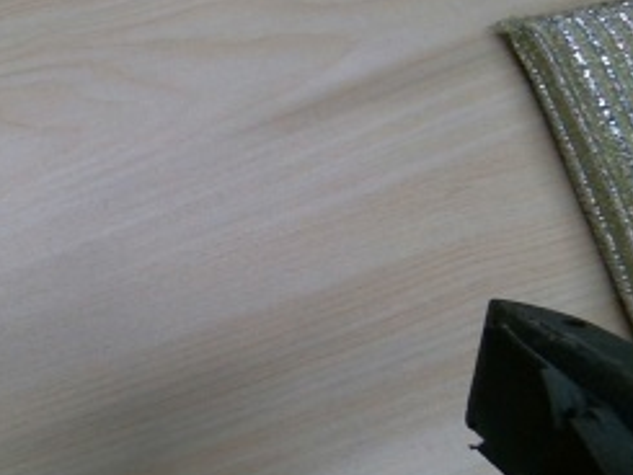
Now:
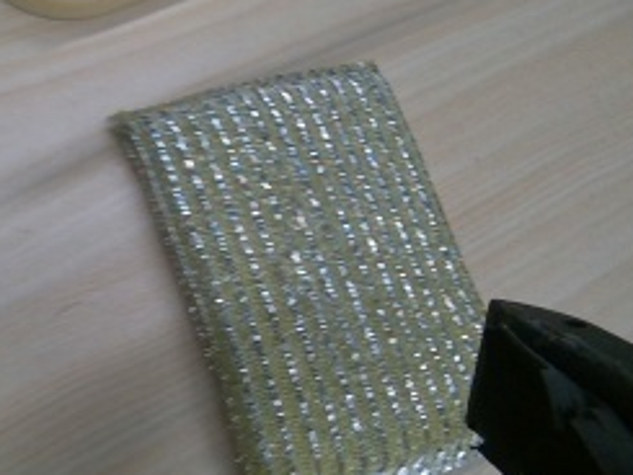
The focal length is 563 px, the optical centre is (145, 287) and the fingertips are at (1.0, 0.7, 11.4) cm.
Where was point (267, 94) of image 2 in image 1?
out of view
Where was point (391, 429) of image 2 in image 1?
out of view
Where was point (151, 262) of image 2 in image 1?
[538, 158]
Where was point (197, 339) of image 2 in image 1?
[589, 232]
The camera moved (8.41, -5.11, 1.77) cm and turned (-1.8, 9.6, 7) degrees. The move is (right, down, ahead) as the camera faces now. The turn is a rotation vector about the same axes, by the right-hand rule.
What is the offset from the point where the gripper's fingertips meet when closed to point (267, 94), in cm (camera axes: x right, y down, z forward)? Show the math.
Match in image 1: out of view, so can't triangulate
Depth by eye ≈ 19.1 cm
Right of the camera = (x - centre x) · depth / focal length = (267 - 145) · 19.1 / 563 = 4.1 cm
Down from the camera = (y - centre y) · depth / focal length = (94 - 287) · 19.1 / 563 = -6.5 cm
Offset = (right, down, depth) - fingertips = (4.1, -6.5, 19.1) - (1.0, 0.7, 11.4) = (3.1, -7.2, 7.7) cm
If I closed now, would that point be between the fingertips? no
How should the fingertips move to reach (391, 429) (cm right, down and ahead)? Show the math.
Match in image 1: out of view, so can't triangulate
Depth by eye ≈ 16.0 cm
Right of the camera = (x - centre x) · depth / focal length = (391 - 145) · 16.0 / 563 = 7.0 cm
Down from the camera = (y - centre y) · depth / focal length = (429 - 287) · 16.0 / 563 = 4.0 cm
Offset = (right, down, depth) - fingertips = (7.0, 4.0, 16.0) - (1.0, 0.7, 11.4) = (6.0, 3.3, 4.6) cm
If I closed now, would that point be between the fingertips? no
